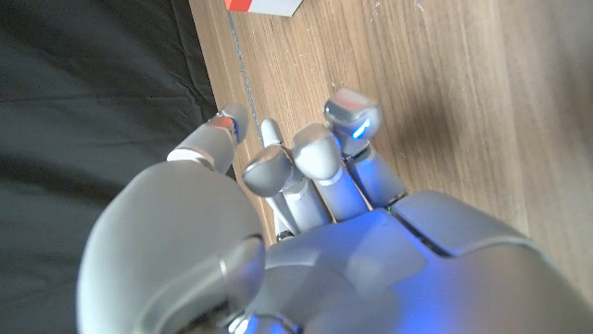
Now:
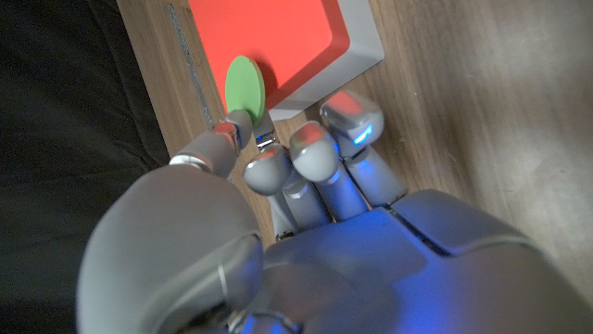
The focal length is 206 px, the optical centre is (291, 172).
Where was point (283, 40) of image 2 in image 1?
out of view
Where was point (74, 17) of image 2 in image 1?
out of view
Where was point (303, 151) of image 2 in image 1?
moved
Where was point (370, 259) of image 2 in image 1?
moved
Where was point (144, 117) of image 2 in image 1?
[192, 53]
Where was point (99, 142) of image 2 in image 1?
[158, 72]
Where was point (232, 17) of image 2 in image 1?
out of view
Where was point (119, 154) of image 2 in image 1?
[173, 84]
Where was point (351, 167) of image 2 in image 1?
moved
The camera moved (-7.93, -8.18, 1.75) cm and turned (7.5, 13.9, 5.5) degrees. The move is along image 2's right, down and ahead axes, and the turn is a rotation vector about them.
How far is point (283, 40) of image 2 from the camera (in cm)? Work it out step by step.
In image 1: out of view, so can't triangulate
Depth ~ 13.7 cm
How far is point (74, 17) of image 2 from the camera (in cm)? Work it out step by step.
In image 1: out of view, so can't triangulate
Depth ~ 48.8 cm
